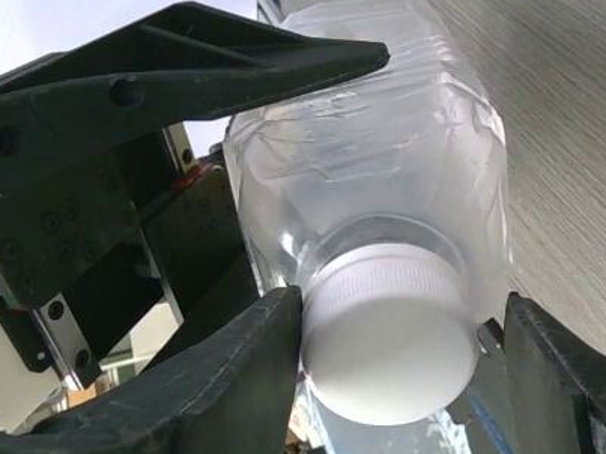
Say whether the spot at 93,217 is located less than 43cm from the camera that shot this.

Yes

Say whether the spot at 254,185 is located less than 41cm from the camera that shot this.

Yes

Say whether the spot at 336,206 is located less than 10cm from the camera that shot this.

No

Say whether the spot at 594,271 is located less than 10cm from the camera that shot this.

No

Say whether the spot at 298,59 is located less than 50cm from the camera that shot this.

Yes

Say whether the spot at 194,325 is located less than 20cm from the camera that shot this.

No

